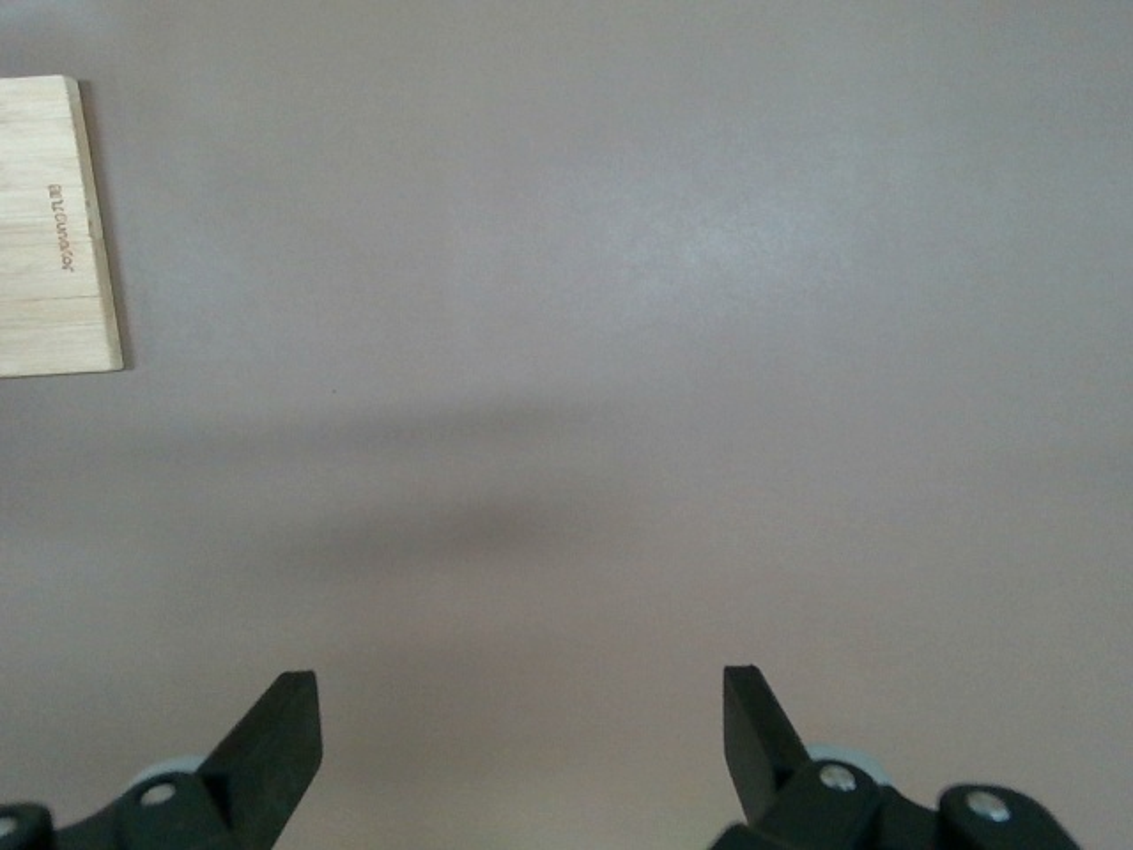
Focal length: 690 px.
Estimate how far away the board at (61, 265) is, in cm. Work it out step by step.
True span ~ 23.9 cm
Edge pixels: (61, 77), (61, 372)
Span in pixels = 372 - 77 = 295 px
Depth = focal length * true span / span in pixels = 690 * 23.9 / 295 = 55.9 cm
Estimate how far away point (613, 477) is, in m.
0.59
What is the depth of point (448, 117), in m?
0.55
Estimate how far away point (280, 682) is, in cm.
15.8
